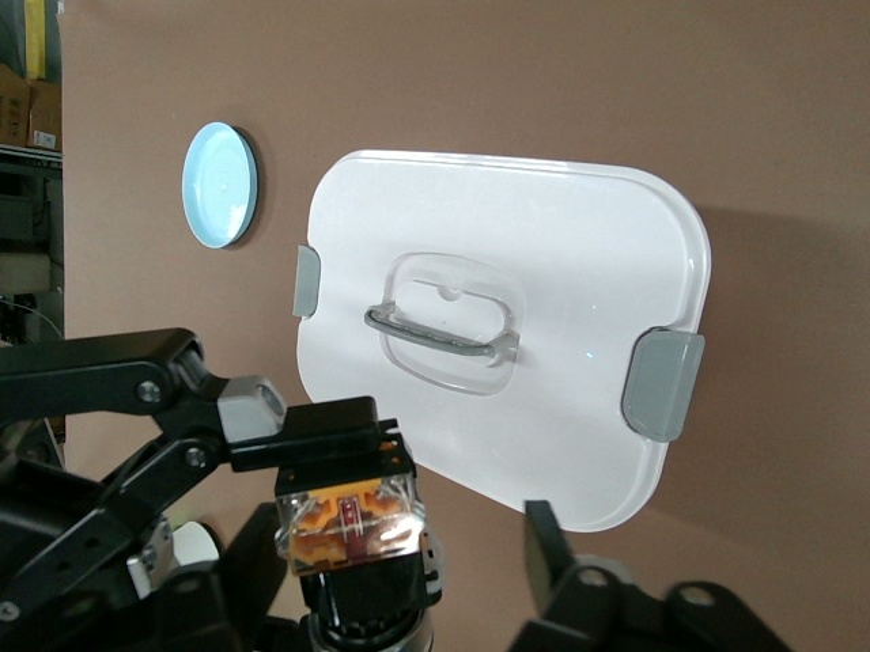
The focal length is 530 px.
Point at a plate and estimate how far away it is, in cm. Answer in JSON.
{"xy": [219, 177], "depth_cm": 80.3}
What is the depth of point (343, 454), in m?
0.14
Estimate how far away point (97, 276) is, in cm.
112.5
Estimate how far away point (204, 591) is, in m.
0.11
